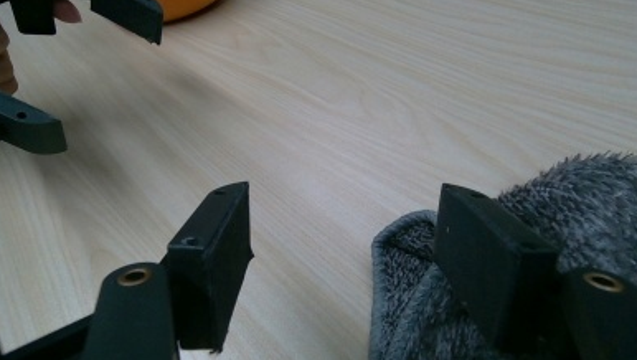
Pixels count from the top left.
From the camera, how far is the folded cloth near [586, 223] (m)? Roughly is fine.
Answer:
approx. 0.12 m
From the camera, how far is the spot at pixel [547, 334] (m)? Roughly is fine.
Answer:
approx. 0.07 m
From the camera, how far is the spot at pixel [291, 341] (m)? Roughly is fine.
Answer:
approx. 0.14 m
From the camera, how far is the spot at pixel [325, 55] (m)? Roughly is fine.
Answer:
approx. 0.27 m
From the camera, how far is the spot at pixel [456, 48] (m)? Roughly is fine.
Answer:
approx. 0.26 m
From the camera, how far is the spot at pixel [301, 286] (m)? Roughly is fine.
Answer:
approx. 0.16 m
